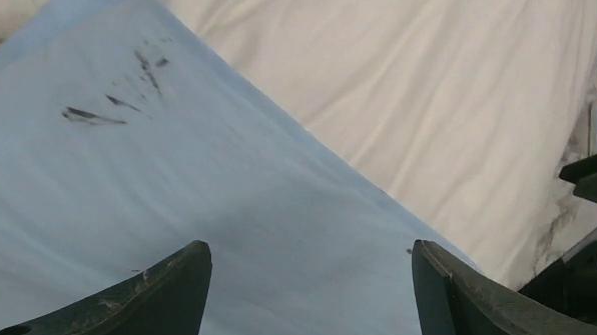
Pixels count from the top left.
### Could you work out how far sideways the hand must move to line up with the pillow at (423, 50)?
Right 6cm.

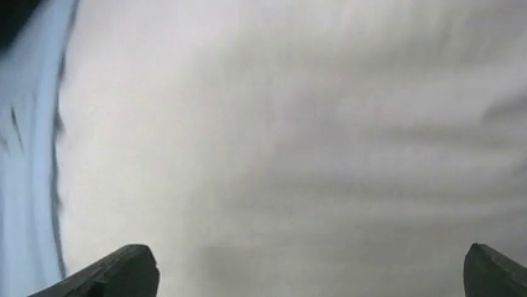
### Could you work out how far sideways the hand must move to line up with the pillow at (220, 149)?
Left 3cm.

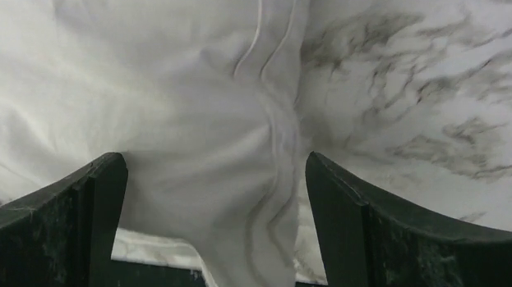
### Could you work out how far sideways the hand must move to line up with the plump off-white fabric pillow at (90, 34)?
Left 5cm.

